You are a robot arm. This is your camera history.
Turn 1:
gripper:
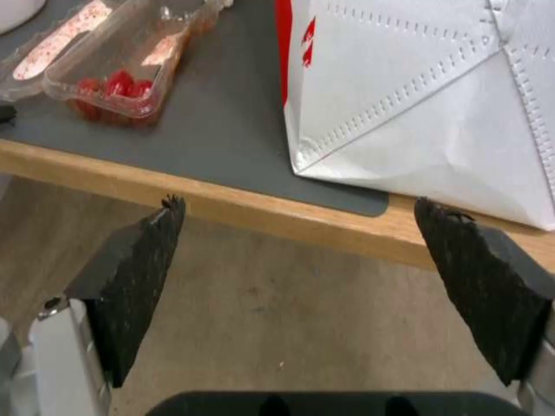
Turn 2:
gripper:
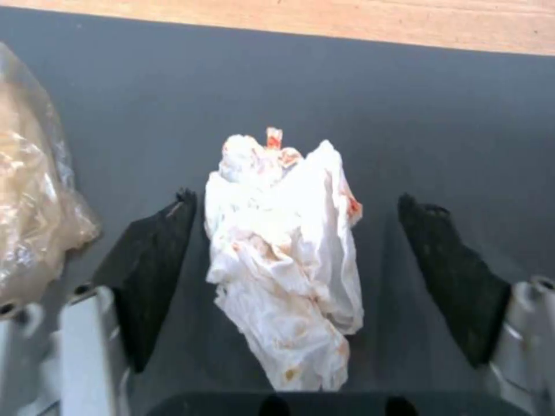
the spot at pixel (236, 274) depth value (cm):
8.4
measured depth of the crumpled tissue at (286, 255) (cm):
9.2
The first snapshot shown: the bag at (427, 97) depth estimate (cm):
16.8
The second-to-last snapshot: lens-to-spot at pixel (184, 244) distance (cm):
110.4
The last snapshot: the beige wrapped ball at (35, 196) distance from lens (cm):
8.0
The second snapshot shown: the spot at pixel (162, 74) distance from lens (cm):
14.8
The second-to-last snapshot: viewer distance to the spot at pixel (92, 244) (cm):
108.7
